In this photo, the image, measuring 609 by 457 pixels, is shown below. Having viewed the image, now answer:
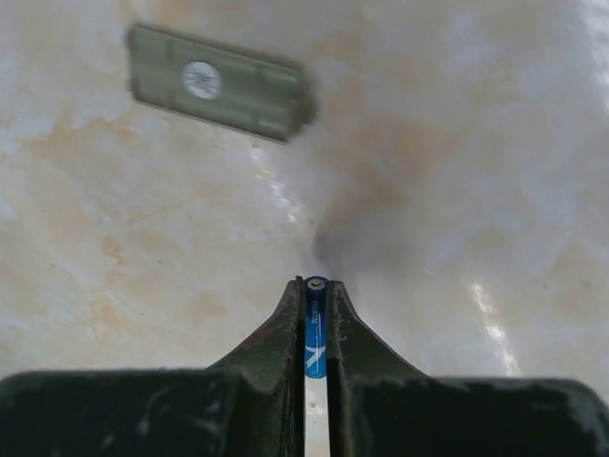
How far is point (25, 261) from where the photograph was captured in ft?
0.70

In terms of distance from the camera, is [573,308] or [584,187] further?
[573,308]

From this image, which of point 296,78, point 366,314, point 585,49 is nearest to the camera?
point 585,49

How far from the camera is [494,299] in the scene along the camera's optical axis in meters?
0.14

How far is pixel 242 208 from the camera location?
156mm

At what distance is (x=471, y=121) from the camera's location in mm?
115

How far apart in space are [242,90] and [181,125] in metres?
0.03

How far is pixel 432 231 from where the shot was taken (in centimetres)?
13.8

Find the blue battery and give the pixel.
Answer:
[315,332]

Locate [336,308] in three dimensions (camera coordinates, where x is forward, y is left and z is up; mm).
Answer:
(110, -9, -22)

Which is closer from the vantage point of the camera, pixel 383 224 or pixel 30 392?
pixel 30 392

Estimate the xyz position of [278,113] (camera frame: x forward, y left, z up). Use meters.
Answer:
(0.128, 0.008, 0.035)

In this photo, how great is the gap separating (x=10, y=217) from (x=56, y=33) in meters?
0.10

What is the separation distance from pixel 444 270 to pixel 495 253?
18mm

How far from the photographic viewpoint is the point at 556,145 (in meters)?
0.11

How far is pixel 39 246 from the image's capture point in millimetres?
203

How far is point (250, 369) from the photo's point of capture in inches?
2.88

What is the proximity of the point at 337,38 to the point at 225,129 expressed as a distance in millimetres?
47
